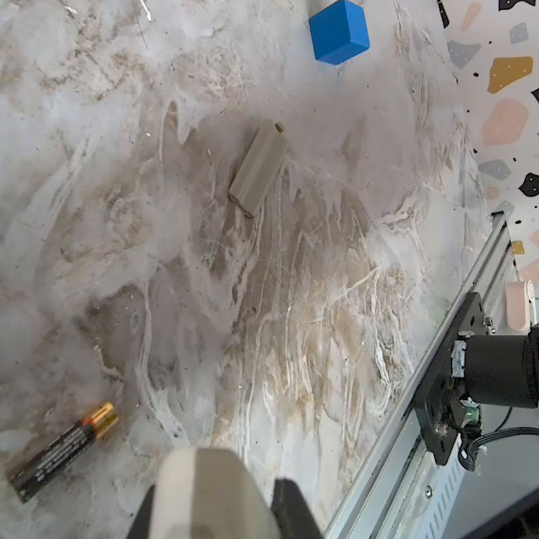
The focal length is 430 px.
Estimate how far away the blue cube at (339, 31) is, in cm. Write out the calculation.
Actual size ≈ 3.9 cm
Opposite edges: (312, 36), (366, 27)
Apparent size = √((366 − 312)² + (36 − 27)²) = 55 px
Distance = focal length × actual size / apparent size = 430 × 3.9 / 55 = 30.5 cm
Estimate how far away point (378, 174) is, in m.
0.38
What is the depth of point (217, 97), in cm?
24.9
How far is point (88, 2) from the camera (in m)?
0.20
